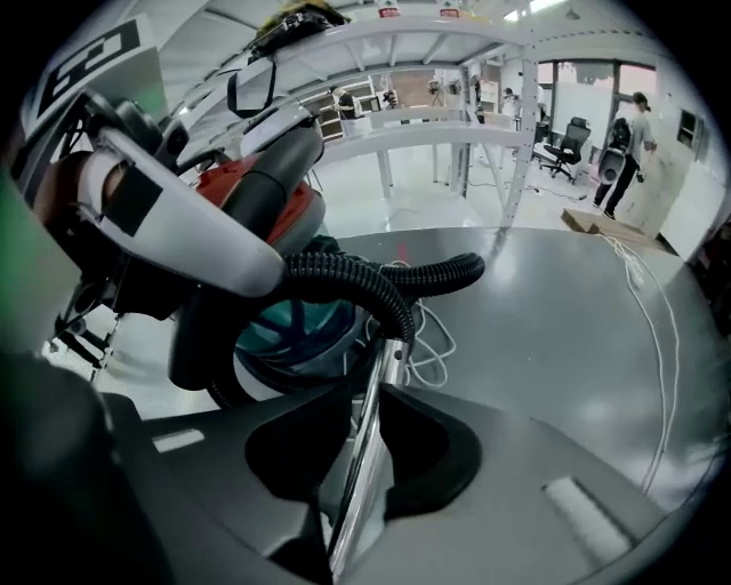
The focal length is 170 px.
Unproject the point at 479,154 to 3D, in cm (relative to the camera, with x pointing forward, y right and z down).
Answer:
(211.0, 189.2, -238.6)

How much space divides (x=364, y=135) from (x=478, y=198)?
1311 mm

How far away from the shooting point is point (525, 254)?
47.6 cm

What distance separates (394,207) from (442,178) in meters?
1.140

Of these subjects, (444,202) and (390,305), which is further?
(444,202)

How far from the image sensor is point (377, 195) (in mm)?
1221

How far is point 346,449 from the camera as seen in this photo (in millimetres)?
287

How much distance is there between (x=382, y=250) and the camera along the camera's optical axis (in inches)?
24.52

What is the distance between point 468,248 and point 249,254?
2.139ft

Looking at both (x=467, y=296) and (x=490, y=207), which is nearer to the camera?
(x=467, y=296)

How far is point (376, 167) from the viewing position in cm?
180.6

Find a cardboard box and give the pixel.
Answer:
(594, 223)

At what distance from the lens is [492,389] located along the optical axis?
297 mm

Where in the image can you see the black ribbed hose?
[367,274]

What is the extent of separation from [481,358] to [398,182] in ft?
6.481

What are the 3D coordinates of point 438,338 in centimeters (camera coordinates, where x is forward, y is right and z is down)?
(39.4, 17.2, 10.3)

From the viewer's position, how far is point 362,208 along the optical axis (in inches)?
43.76

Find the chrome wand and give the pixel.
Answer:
(371, 446)

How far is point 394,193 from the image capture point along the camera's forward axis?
117.7cm

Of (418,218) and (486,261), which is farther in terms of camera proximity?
(418,218)
